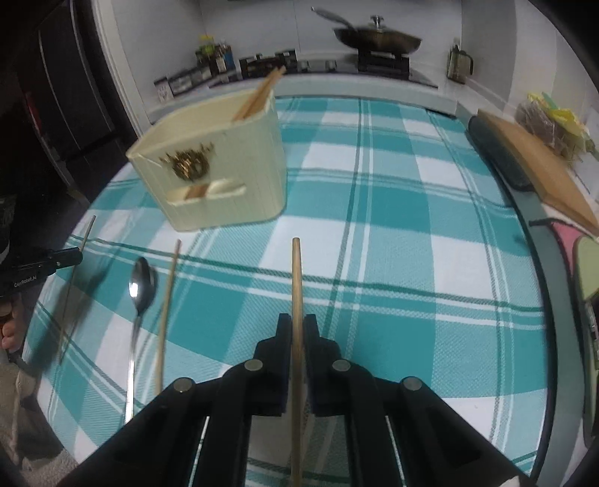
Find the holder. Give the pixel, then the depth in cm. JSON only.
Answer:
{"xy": [216, 176], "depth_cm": 20.5}

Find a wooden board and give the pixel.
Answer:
[539, 165]

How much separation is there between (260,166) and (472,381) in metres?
0.280

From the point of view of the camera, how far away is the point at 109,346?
19.1 centimetres

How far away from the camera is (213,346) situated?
0.616 feet

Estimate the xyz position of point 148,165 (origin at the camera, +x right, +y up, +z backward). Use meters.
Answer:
(-0.149, 0.095, -0.184)

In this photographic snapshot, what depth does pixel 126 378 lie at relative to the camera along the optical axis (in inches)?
6.66

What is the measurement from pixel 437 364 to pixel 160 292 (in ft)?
0.943

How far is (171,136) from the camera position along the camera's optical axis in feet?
0.839

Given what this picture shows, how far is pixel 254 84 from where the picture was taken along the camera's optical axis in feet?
1.671

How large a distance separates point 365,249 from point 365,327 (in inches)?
3.23

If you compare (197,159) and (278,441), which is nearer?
(278,441)

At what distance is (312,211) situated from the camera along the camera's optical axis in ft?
0.870

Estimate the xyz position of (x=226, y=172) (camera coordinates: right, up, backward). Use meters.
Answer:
(-0.067, 0.083, -0.204)

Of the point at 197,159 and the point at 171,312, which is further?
the point at 171,312

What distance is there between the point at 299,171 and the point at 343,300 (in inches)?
7.88

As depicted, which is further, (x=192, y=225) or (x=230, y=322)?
(x=192, y=225)

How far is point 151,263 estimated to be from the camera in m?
0.252

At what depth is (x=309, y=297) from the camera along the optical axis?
0.206 m
